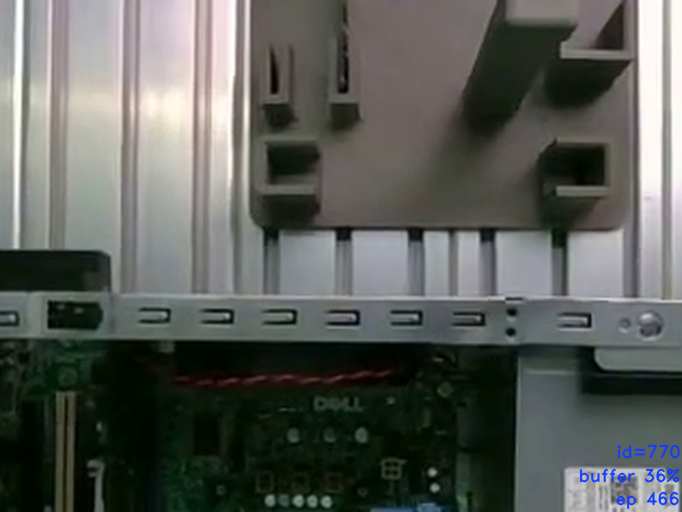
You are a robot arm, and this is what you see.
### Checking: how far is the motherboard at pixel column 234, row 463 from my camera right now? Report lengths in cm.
44.4

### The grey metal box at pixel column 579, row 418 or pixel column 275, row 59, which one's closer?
grey metal box at pixel column 579, row 418

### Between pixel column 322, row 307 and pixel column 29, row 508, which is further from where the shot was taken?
pixel column 29, row 508

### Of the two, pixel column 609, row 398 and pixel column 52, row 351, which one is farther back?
pixel column 52, row 351

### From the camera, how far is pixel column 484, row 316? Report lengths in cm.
29.8

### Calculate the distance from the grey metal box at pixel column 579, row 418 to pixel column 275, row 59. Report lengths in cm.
26.6

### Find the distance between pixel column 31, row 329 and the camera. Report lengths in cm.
30.2

